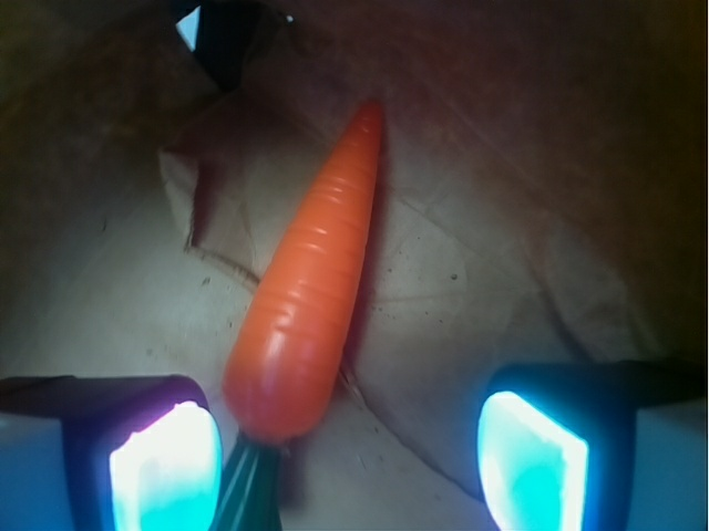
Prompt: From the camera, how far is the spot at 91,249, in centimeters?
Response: 12.5 centimetres

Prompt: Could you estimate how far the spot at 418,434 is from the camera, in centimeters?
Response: 10.9 centimetres

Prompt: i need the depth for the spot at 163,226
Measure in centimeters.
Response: 12.6 centimetres

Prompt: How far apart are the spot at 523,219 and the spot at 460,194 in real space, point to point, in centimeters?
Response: 2.0 centimetres

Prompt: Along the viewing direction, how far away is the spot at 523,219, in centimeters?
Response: 10.8 centimetres

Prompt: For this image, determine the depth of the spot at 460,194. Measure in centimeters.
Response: 11.3 centimetres

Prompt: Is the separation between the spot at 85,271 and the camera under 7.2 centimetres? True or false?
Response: false

